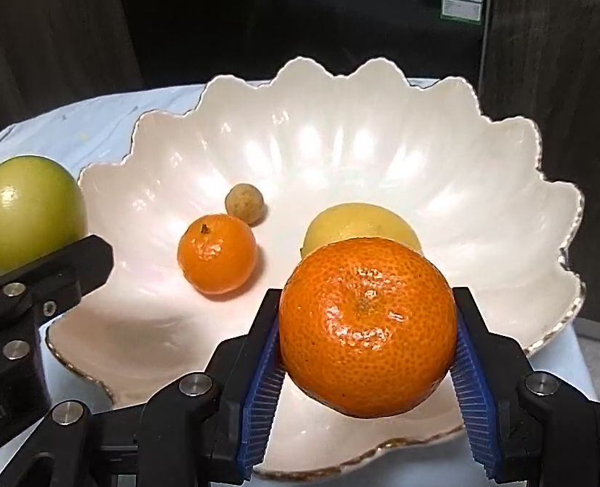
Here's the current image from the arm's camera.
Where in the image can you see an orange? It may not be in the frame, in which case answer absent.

(368, 325)

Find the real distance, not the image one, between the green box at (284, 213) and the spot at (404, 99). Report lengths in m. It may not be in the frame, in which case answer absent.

absent

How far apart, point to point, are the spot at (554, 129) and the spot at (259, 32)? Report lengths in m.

0.390 m.

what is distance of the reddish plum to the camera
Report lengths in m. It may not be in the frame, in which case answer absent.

absent

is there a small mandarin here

Yes.

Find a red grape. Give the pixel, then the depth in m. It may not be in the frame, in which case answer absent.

absent

